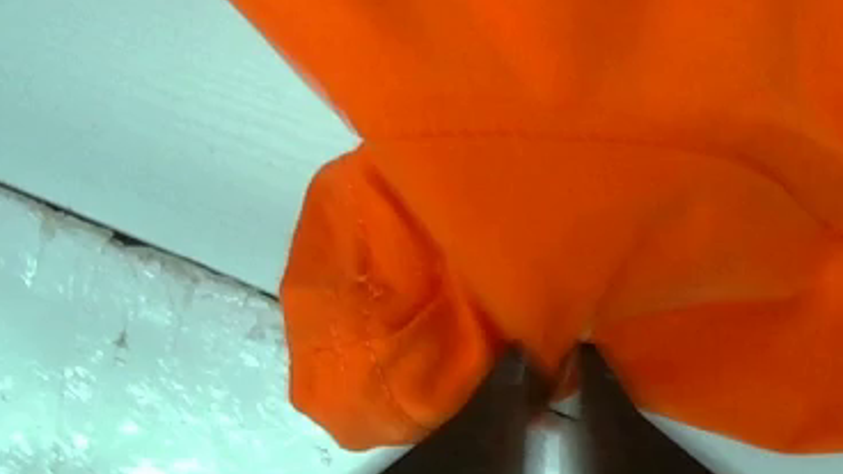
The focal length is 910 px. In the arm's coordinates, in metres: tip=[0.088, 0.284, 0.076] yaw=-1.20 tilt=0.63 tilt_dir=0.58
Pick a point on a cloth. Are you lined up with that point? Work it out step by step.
Cloth: pixel (812, 49)
Spot straight below the gripper: (591, 270)
Offset right in the picture: about 0.046 m
Offset up in the picture: about 0.047 m
Picture right, in the arm's axes = (cos(yaw), sin(yaw)) = (cos(-1.20), sin(-1.20)) = (0.362, -0.932)
Picture up, in the arm's axes = (-sin(yaw), cos(yaw)) = (0.932, 0.362)
Move = offset right * picture right + offset up * picture up = 0.046 * (0.362, -0.932) + 0.047 * (0.932, 0.362) = (0.060, -0.026) m
New position = tip + move = (0.088, 0.284) + (0.060, -0.026) = (0.148, 0.258) m
Distance to move = sqrt(0.060^2 + (-0.026)^2) = 0.065 m
Lined up (within 0.02 m)? 0.065 >= 0.02, so no
